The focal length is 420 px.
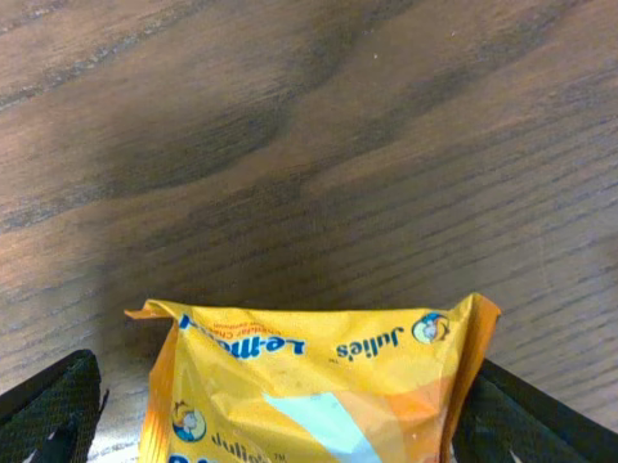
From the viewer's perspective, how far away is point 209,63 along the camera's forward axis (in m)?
0.10

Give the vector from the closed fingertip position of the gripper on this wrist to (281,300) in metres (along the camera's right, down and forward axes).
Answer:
(0.003, -0.017, 0.011)

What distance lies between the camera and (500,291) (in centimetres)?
10.9

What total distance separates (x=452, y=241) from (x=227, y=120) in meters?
0.06

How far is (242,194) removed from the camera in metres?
0.10

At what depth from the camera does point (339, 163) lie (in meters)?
0.10

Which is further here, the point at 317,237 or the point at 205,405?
the point at 317,237

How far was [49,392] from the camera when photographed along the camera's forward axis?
70 mm

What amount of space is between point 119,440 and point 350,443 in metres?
0.07

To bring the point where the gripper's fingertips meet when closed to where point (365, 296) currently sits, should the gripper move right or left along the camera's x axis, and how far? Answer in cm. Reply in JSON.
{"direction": "right", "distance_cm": 2.4}

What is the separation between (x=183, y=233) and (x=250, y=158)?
0.083ft

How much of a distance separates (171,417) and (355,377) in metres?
0.04

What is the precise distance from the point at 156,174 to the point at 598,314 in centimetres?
11.6

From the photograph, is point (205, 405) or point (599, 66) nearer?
point (205, 405)

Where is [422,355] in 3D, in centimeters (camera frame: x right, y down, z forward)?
(2.2, 2.4, 8.5)

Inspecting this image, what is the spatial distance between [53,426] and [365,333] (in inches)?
2.45

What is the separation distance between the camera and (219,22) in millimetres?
102

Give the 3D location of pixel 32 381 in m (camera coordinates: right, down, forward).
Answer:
(-0.051, 0.028, 0.073)

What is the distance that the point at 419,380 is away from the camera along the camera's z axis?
0.08m

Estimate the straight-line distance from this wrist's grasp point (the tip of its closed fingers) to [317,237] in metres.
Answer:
0.04

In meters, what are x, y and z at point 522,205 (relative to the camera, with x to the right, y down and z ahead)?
(0.052, -0.007, 0.109)

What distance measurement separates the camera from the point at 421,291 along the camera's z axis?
10.8 centimetres

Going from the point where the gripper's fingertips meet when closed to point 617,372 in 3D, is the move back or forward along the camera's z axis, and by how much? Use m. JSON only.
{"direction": "forward", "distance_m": 0.017}

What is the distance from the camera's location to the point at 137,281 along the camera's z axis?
0.338 ft
